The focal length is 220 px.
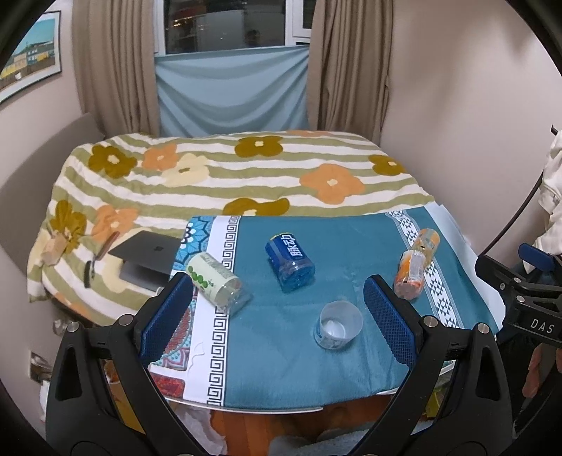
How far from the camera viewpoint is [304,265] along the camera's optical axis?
35.2 cm

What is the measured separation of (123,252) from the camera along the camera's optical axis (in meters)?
0.537

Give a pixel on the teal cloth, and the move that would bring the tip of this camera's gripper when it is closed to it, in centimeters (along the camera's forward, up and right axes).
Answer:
(316, 372), offset (13.6, -20.8, 5.8)

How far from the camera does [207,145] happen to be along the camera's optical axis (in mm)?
1142

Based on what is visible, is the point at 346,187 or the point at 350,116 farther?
the point at 350,116

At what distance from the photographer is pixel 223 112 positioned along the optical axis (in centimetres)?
144.8

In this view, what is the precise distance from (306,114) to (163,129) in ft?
3.666

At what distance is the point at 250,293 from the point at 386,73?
5.182ft

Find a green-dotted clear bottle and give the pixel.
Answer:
[214, 281]

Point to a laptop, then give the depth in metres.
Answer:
[146,258], 0.544 metres

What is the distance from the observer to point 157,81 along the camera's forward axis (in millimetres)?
1155

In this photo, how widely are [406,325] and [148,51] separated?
5.460 ft

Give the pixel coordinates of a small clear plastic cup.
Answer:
[338,330]

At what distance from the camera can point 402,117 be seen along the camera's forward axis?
114.3 centimetres

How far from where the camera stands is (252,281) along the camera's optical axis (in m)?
0.392

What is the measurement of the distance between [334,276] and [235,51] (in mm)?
1508

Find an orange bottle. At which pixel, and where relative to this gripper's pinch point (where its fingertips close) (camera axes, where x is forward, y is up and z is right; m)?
(409,277), offset (0.196, -0.077, 0.234)

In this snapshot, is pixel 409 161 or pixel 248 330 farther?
pixel 409 161

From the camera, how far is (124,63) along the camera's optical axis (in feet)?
2.805

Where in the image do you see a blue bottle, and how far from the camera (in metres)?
[290, 262], 0.353 metres

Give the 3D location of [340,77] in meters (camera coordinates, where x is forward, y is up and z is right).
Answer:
(1.219, 0.943, 0.415)

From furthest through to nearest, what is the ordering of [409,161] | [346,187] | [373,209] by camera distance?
[409,161]
[346,187]
[373,209]

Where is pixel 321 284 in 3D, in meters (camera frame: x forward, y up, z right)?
(0.388, -0.129, 0.079)
